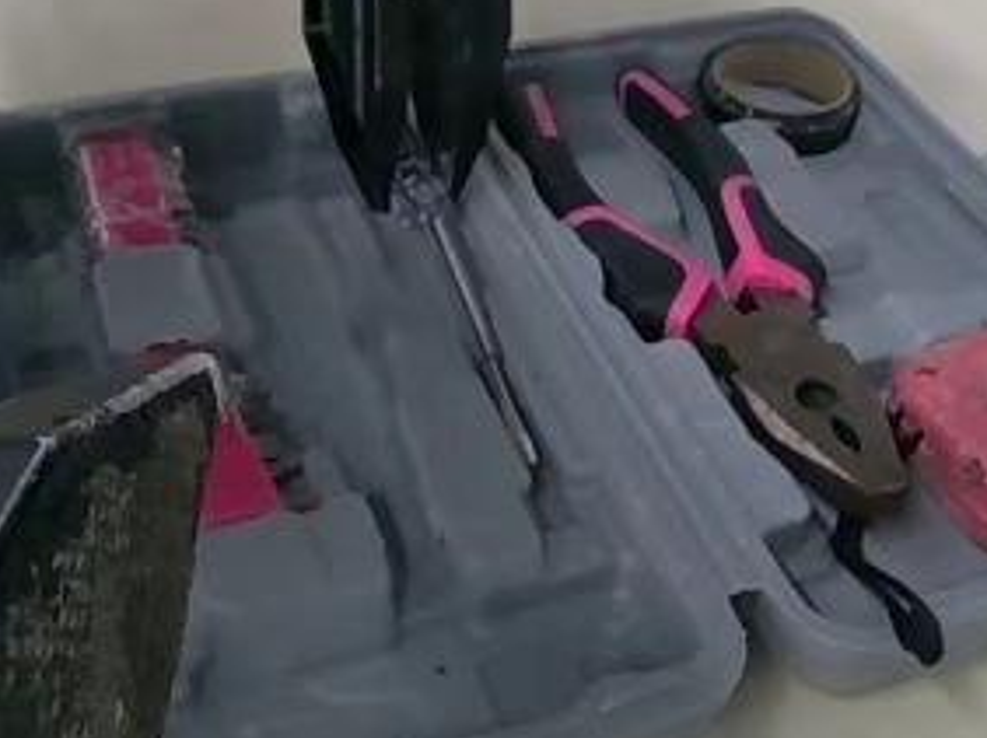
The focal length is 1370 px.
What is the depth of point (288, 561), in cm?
23.4
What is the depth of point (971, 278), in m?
0.33
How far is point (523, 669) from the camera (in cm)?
24.0
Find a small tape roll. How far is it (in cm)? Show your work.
Pixel: (785, 85)
Endpoints: (709, 58), (855, 117)
Size in the image = √((855 - 709)² + (117 - 58)²) = 157 px
Physical size ≈ 4.3 cm
Distance = focal length × physical size / size in the image = 1370 × 4.3 / 157 = 37.5 cm
